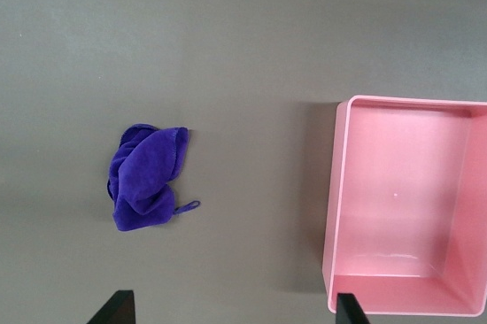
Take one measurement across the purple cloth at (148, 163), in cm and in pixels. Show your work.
Real span ≈ 16.0 cm
Opposite edges: (142, 124), (158, 224)
Apparent span = √((158 - 142)² + (224 - 124)²) = 101 px
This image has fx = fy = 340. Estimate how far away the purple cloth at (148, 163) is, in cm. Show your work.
Depth = focal length × real span / apparent span = 340 × 16.0 / 101 = 53.9 cm
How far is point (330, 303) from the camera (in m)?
0.509
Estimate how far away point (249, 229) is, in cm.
58.8
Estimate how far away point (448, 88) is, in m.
0.542
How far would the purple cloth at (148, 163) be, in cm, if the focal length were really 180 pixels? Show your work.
Depth = focal length × real span / apparent span = 180 × 16.0 / 101 = 28.5 cm
